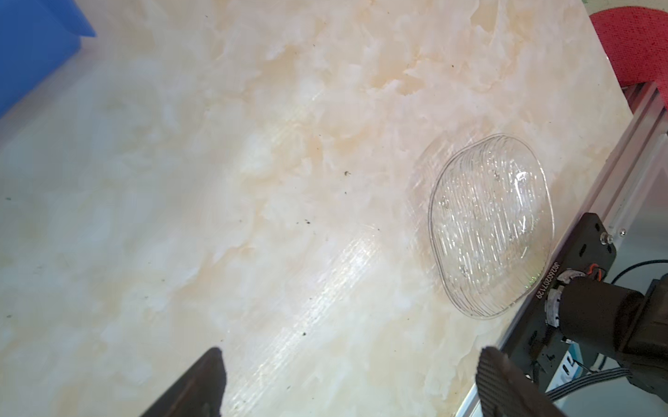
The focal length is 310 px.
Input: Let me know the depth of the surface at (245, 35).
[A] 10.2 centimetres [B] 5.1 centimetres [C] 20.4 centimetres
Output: [C]
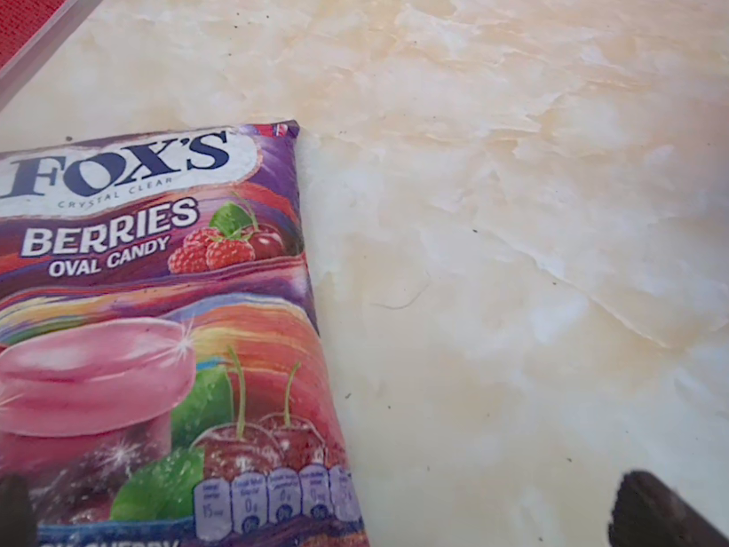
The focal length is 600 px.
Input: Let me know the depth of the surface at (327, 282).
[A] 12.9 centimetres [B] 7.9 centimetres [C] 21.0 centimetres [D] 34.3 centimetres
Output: [C]
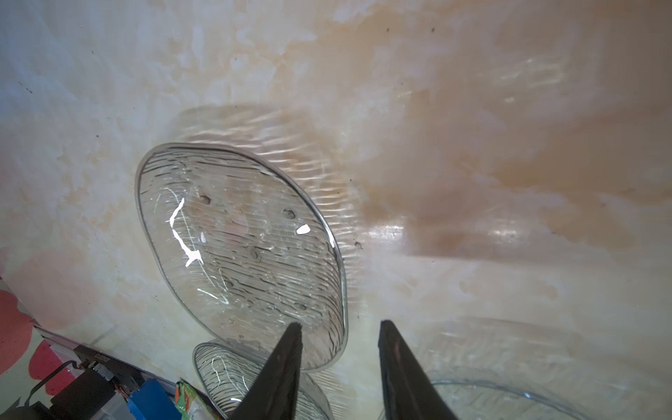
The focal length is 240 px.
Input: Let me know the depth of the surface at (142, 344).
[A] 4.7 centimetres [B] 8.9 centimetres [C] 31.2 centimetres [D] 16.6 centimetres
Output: [C]
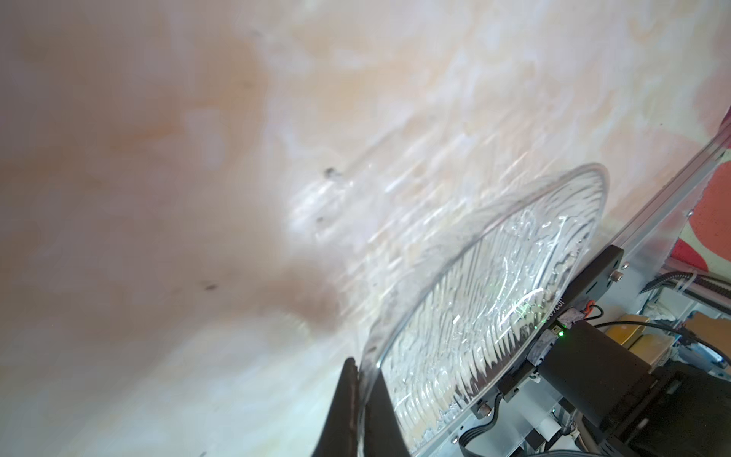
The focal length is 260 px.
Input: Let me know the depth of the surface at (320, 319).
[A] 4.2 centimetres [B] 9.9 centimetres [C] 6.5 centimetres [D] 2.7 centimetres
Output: [B]
